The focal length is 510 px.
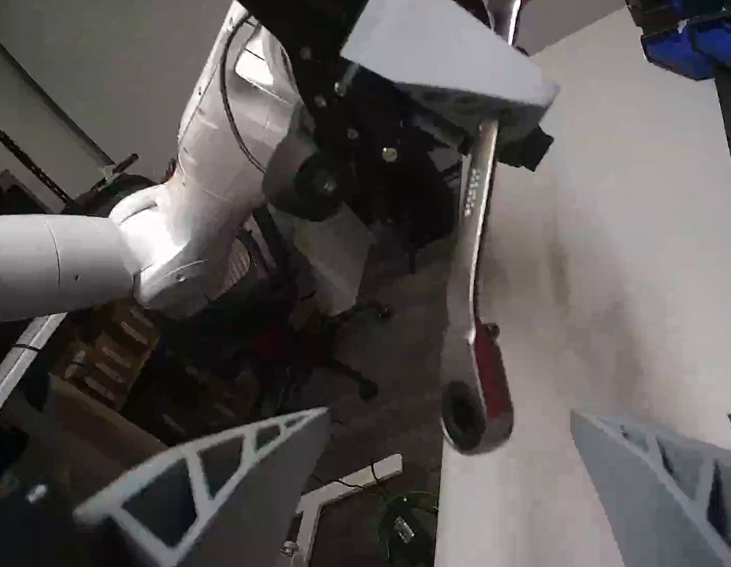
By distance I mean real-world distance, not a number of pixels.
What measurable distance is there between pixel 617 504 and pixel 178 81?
2.75 metres

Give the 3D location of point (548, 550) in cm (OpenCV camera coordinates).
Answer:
(8.1, 12.3, 21.3)

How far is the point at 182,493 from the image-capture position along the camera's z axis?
0.274 ft

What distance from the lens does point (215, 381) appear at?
7.170ft

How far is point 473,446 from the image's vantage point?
0.323ft

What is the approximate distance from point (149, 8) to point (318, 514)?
223.2 cm

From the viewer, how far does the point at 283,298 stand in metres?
1.75

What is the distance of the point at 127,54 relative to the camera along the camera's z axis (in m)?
2.41

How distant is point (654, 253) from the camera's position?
0.947 feet

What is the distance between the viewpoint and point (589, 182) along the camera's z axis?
1.251 feet

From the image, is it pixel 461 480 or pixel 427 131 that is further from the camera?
pixel 461 480

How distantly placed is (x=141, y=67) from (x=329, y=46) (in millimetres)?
2685

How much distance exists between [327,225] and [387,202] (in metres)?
0.37

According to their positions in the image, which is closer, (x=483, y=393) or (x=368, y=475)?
(x=483, y=393)

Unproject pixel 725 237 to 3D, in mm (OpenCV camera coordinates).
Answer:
(209, -27, 260)

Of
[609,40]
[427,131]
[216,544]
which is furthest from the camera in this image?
[609,40]

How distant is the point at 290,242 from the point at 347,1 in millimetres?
2083

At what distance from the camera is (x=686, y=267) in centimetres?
26.5

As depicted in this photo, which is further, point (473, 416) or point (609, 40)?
point (609, 40)

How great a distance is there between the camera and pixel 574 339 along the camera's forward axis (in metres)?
0.29

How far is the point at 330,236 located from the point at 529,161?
7.473 feet

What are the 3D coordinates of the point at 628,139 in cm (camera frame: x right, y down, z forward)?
(21.7, -12.2, 38.7)

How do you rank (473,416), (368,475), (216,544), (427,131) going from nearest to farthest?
(216,544)
(473,416)
(427,131)
(368,475)
